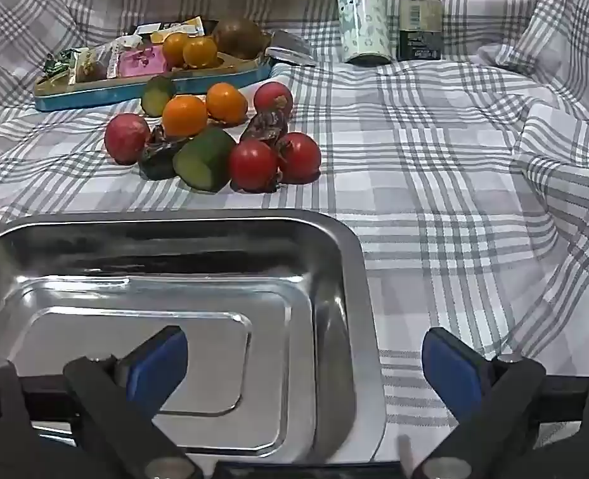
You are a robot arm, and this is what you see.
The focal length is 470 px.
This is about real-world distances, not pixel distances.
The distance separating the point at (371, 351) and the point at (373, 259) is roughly 9 cm.
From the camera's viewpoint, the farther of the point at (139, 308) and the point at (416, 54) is the point at (416, 54).
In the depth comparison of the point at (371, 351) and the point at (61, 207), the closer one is the point at (371, 351).
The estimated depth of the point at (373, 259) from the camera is 28 cm.
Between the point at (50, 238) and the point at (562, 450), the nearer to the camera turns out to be the point at (562, 450).
